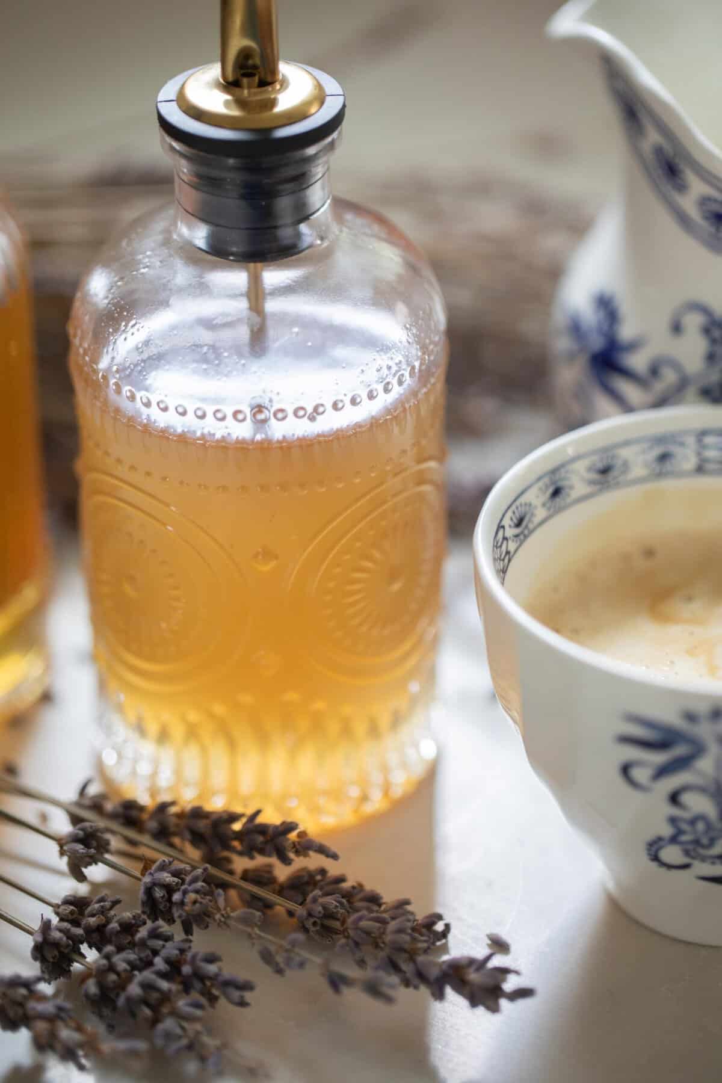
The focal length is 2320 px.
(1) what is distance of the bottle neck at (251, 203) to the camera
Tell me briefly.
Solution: The estimated depth of the bottle neck at (251, 203) from the camera is 445mm.
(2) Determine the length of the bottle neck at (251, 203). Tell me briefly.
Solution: In real life, the bottle neck at (251, 203) is about 30mm long.
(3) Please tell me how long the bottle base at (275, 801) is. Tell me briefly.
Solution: The maximum extent of the bottle base at (275, 801) is roughly 70mm.
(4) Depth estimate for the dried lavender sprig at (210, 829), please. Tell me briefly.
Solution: The distance between the lens and the dried lavender sprig at (210, 829) is 470mm.
